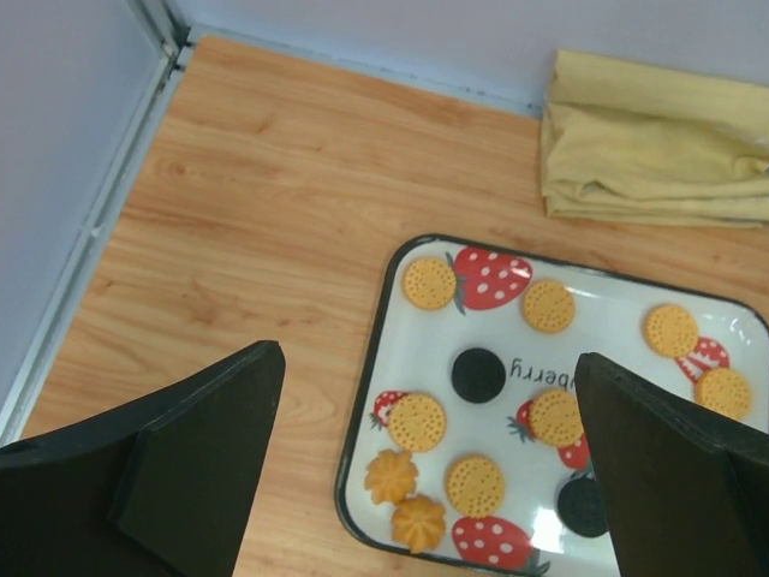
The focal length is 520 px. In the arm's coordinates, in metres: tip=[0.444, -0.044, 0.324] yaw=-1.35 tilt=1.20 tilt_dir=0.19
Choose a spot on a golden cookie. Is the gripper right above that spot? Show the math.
Golden cookie: at (416, 426)
Going straight down, the gripper lands at: (403, 429)
Gap right in the picture: about 0.010 m
Gap up in the picture: about 0.004 m
Picture right, in the arm's axes = (cos(yaw), sin(yaw)) = (cos(-1.35), sin(-1.35)) = (0.219, -0.976)
Picture up, in the arm's axes = (-sin(yaw), cos(yaw)) = (0.976, 0.219)
Move = gap right * picture right + gap up * picture up = 0.010 * (0.219, -0.976) + 0.004 * (0.976, 0.219) = (0.006, -0.009) m
Target = tip + move = (0.444, -0.044) + (0.006, -0.009) = (0.450, -0.053) m
Distance to move = sqrt(0.006^2 + (-0.009)^2) = 0.011 m
Lined up (within 0.02 m)? 0.011 < 0.02, so yes
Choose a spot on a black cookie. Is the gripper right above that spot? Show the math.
Black cookie: at (480, 372)
Going straight down, the gripper lands at: (403, 429)
Gap right in the picture: about 0.064 m
Gap up in the picture: about 0.049 m
Picture right, in the arm's axes = (cos(yaw), sin(yaw)) = (cos(-1.35), sin(-1.35)) = (0.219, -0.976)
Picture up, in the arm's axes = (-sin(yaw), cos(yaw)) = (0.976, 0.219)
Move = gap right * picture right + gap up * picture up = 0.064 * (0.219, -0.976) + 0.049 * (0.976, 0.219) = (0.062, -0.052) m
Target = tip + move = (0.444, -0.044) + (0.062, -0.052) = (0.506, -0.096) m
Distance to move = sqrt(0.062^2 + (-0.052)^2) = 0.081 m
Lined up (within 0.02 m)? 0.081 >= 0.02, so no
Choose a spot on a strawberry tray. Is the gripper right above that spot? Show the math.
Strawberry tray: at (518, 541)
Going straight down, the gripper lands at: (403, 429)
Gap right in the picture: about 0.096 m
Gap up in the picture: about -0.085 m
Picture right, in the arm's axes = (cos(yaw), sin(yaw)) = (cos(-1.35), sin(-1.35)) = (0.219, -0.976)
Picture up, in the arm's axes = (-sin(yaw), cos(yaw)) = (0.976, 0.219)
Move = gap right * picture right + gap up * picture up = 0.096 * (0.219, -0.976) + (-0.085) * (0.976, 0.219) = (-0.062, -0.112) m
Target = tip + move = (0.444, -0.044) + (-0.062, -0.112) = (0.382, -0.156) m
Distance to move = sqrt((-0.062)^2 + (-0.112)^2) = 0.128 m
Lined up (within 0.02 m)? 0.128 >= 0.02, so no
